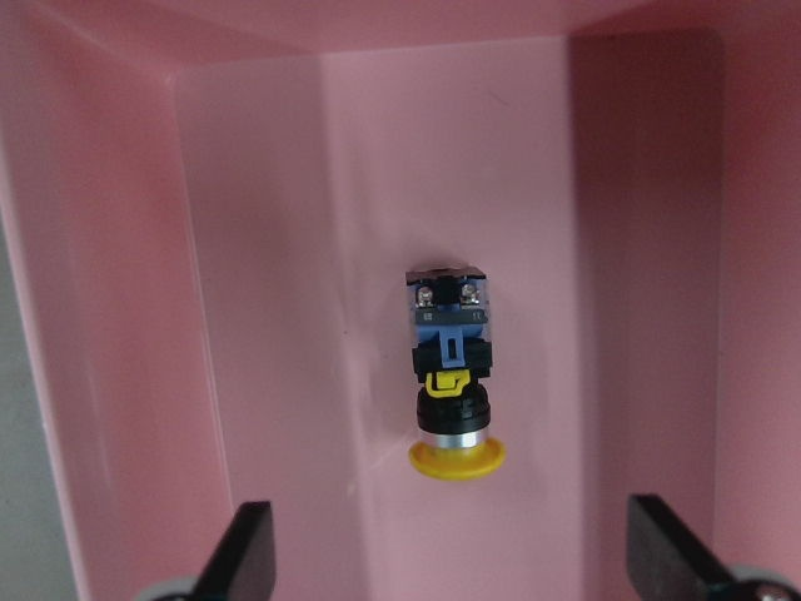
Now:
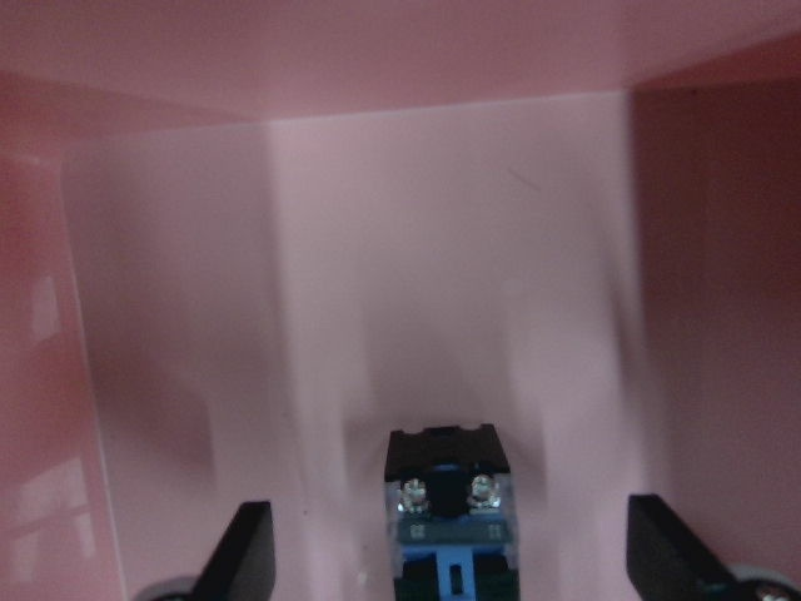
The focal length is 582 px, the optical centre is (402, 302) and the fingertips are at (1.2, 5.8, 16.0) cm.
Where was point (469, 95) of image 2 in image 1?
[461, 38]
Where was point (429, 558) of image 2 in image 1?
[435, 334]
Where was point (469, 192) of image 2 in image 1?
[461, 106]
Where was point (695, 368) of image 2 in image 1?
[612, 229]
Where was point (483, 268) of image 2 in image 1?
[469, 159]
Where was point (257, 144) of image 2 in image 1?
[313, 71]
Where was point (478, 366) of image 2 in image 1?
[465, 225]
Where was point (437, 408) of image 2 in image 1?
[437, 255]
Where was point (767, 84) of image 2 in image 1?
[662, 34]
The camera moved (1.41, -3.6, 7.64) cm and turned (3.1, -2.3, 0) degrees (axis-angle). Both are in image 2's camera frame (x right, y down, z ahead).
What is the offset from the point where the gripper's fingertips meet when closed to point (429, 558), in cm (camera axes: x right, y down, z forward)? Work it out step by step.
Same point in image 1: (435, 334)
Lens distortion: small
With the camera's turn undone = (435, 334) rotated by (-3.1, 2.3, 0) degrees = (459, 366)
Parallax in y = 366 - 558 = -192 px
Pixels from centre = 366 - 302 = 64 px
Depth = (focal length × move down - pixels from centre × move ahead) / parallax = (582 × (-3.6) - 64 × 7.64) / (-192) = (-2095.2 - 488.96) / (-192) = -2584.16 / (-192) = 13.5 cm
Right of the camera = (x - centre x) × depth / focal length = (429 - 402) × 13.5 / 582 = 0.6 cm
Down from the camera = (y - centre y) × depth / focal length = (558 - 302) × 13.5 / 582 = 5.9 cm
Offset = (right, down, depth) - fingertips = (0.6, 5.9, 13.5) - (1.2, 5.8, 16.0) = (-0.6, 0.1, -2.5) cm
Would the fingertips close on that exact spot? maybe
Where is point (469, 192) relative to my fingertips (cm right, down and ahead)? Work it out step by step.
Same point in image 1: (461, 106)
Lens distortion: small
With the camera's turn undone = (461, 106) rotated by (-3.1, 2.3, 0) degrees = (484, 140)
Parallax in y = 140 - 192 = -52 px
Pixels from centre = 140 - 302 = -162 px
Depth = (focal length × move down - pixels from centre × move ahead) / parallax = (582 × (-3.6) - (-162) × 7.64) / (-52) = (-2095.2 - (-1237.68)) / (-52) = -857.52 / (-52) = 16.5 cm
Right of the camera = (x - centre x) × depth / focal length = (469 - 402) × 16.5 / 582 = 1.9 cm
Down from the camera = (y - centre y) × depth / focal length = (192 - 302) × 16.5 / 582 = -3.1 cm
Offset = (right, down, depth) - fingertips = (1.9, -3.1, 16.5) - (1.2, 5.8, 16.0) = (0.7, -8.9, 0.5) cm
Would the fingertips close on that exact spot? no
